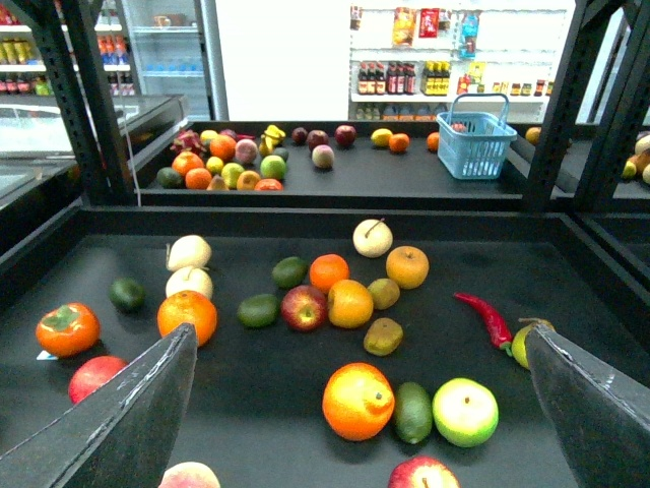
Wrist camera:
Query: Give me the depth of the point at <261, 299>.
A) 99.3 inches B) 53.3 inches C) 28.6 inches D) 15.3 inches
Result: C
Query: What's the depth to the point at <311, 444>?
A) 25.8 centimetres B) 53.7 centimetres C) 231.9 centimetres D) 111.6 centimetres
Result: B
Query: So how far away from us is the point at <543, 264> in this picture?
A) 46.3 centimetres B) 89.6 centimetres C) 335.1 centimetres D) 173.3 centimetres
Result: B
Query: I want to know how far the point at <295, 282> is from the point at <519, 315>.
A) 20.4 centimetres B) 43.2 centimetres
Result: B
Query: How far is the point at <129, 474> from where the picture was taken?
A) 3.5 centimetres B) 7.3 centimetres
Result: B
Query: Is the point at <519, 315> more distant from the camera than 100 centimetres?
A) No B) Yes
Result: A
